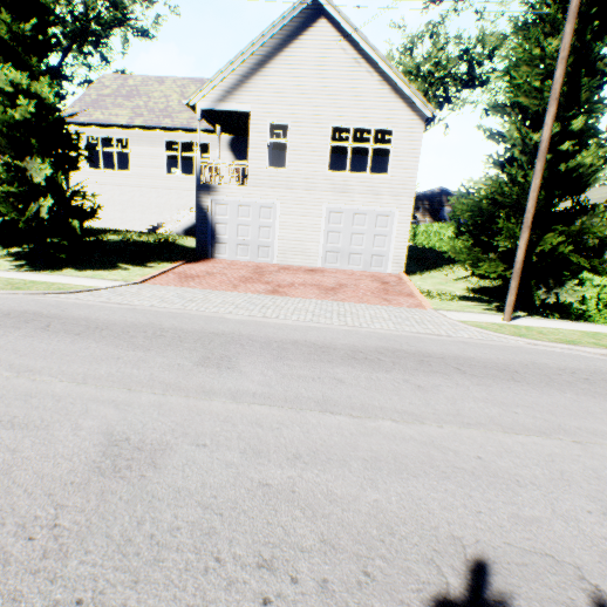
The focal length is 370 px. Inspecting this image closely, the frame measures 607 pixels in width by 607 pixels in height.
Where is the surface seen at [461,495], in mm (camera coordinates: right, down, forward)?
(1460, 1780, 3426)

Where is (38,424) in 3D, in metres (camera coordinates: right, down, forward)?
(-2.90, 1.33, 3.97)

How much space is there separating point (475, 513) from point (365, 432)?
1430 millimetres

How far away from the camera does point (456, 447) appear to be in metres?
4.23

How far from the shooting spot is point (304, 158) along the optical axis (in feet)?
57.4

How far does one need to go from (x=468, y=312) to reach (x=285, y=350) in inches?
295

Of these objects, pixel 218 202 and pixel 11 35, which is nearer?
pixel 11 35

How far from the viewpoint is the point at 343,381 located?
585cm

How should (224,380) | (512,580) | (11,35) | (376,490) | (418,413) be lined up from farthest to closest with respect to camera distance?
(11,35), (224,380), (418,413), (376,490), (512,580)

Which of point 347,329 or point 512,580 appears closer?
point 512,580

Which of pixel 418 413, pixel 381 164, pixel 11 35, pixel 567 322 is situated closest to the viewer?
pixel 418 413

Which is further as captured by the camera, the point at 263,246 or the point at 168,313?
the point at 263,246

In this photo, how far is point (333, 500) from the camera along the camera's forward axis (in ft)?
10.5

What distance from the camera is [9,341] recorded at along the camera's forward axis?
20.9ft

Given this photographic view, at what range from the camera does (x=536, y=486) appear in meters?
3.64

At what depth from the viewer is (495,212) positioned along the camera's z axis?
43.7 ft

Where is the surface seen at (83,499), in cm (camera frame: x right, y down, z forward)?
(-181, 162, 297)

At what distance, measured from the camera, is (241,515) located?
2.95 metres

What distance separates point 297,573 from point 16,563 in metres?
1.87

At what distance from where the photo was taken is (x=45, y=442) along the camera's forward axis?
12.1 feet

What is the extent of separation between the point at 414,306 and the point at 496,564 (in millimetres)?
10439

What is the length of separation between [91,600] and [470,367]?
6.55 meters

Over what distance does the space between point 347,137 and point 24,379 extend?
19.7m
